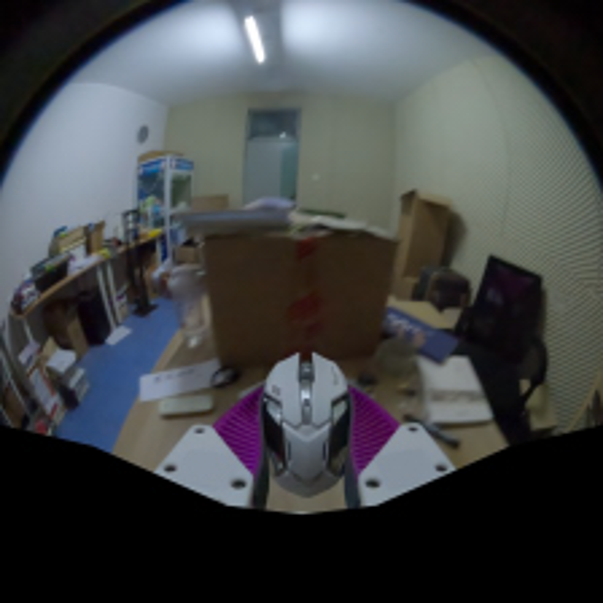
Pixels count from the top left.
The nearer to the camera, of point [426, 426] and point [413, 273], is point [426, 426].
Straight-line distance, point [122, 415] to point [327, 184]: 390 cm.
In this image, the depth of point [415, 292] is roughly 192 cm.
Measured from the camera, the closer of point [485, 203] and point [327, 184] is point [485, 203].
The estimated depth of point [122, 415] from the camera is 99 cm.
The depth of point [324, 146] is 321 cm.
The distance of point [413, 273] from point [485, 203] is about 102 cm.
